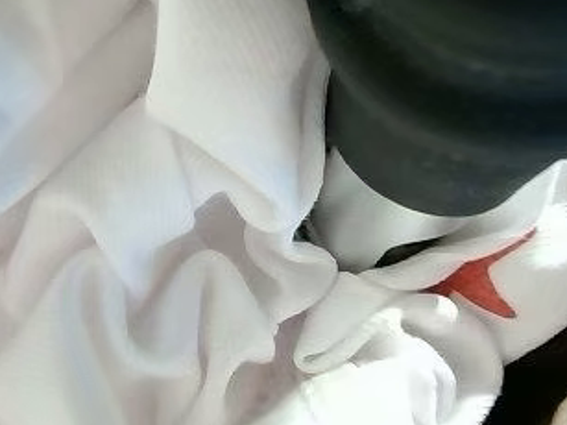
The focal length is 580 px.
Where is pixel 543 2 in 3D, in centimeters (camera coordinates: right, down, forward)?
(2.2, -1.9, 5.4)

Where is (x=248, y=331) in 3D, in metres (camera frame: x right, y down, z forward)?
(-0.006, 0.018, 0.090)

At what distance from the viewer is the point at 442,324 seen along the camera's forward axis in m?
0.104

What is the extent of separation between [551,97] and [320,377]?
5.3 centimetres

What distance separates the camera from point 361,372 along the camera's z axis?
0.317ft

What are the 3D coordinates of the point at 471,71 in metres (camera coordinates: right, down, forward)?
(0.020, -0.015, 0.064)

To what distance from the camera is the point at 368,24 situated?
2.62 inches

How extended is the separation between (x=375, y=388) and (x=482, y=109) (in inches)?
1.92

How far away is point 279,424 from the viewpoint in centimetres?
8.8

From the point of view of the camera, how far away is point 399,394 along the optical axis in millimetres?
97

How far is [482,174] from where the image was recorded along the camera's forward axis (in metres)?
0.074

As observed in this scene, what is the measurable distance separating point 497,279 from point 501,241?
13mm

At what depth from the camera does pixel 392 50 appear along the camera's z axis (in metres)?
0.066

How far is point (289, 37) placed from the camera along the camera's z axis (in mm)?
70

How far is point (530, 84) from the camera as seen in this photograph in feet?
0.214
